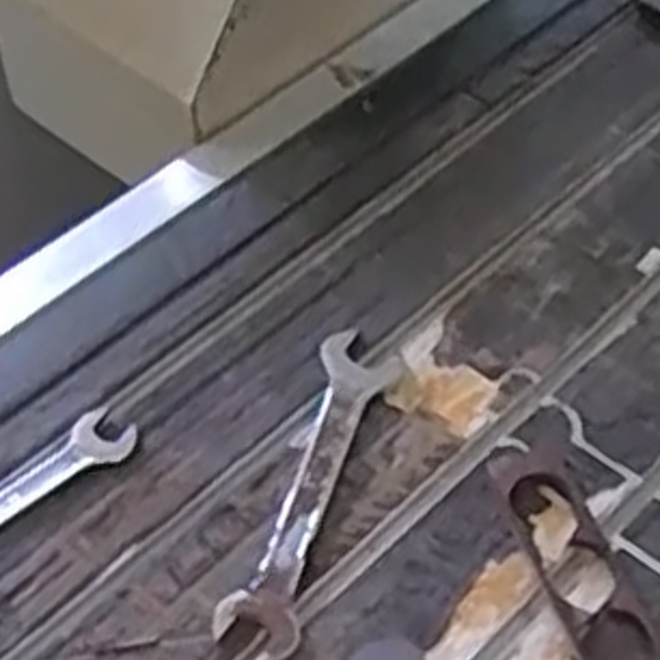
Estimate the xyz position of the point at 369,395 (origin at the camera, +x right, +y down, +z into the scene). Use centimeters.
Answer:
(2.7, 4.4, 91.5)

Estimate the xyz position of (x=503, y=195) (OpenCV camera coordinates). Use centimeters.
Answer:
(13.4, -10.4, 104.8)

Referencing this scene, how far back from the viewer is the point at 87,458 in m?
0.881

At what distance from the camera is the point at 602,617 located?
2.643ft

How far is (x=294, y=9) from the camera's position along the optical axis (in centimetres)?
110.3

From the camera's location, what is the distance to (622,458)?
88.1 cm

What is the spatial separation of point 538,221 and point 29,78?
480 millimetres

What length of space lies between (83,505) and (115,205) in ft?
0.887

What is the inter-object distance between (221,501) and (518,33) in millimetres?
538

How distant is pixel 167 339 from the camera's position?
0.949 meters

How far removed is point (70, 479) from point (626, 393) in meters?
0.374

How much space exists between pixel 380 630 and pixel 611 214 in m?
0.402

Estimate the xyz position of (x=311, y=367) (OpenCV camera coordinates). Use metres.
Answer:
(-0.012, 0.026, 0.935)

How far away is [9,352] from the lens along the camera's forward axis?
949 millimetres

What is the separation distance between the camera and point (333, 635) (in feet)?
2.613

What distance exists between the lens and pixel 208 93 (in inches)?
42.37

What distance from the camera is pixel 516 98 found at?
1.132 m
